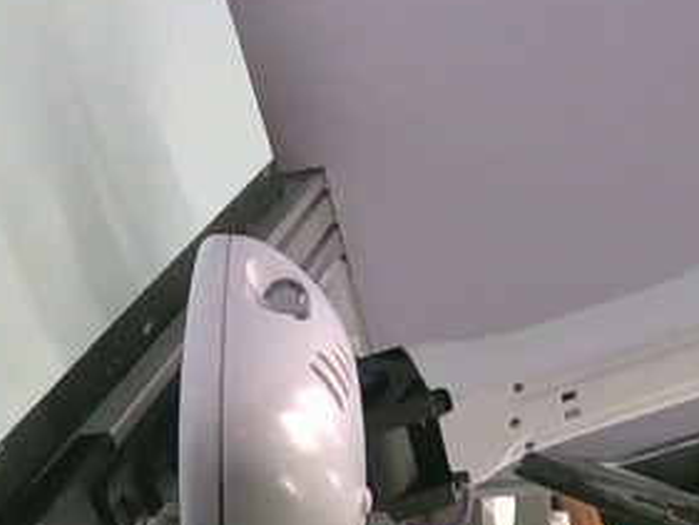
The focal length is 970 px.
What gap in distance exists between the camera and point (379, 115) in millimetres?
776

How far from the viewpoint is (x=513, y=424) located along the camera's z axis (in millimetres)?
485

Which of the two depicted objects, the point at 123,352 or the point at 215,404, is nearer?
the point at 215,404

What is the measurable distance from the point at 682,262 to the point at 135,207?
0.43 m

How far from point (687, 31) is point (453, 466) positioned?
0.38 metres

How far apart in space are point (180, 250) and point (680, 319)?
0.934 ft

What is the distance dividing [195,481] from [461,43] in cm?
67.3

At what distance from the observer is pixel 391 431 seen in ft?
1.55

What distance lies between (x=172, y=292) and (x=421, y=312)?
31.5cm

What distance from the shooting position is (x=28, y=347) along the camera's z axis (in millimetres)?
435

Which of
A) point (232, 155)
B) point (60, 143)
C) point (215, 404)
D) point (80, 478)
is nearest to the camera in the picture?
point (215, 404)

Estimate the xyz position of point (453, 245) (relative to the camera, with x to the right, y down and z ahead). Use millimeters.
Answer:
(84, -12, 806)

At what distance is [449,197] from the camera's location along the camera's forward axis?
79.0 cm

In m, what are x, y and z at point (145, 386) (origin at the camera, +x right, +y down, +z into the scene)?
(-0.110, 0.067, 0.513)

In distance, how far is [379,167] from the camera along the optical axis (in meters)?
0.80

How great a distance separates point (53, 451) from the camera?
44.6 cm

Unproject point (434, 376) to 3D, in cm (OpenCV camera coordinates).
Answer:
(4.1, 5.7, 48.0)

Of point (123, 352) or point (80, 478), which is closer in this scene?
point (80, 478)

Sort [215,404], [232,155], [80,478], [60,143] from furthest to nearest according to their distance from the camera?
[232,155] → [60,143] → [80,478] → [215,404]

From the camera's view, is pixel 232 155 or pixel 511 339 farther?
pixel 232 155

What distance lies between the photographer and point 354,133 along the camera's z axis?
78.8 centimetres

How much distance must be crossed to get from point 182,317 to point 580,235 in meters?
0.34

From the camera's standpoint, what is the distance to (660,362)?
48.4 centimetres
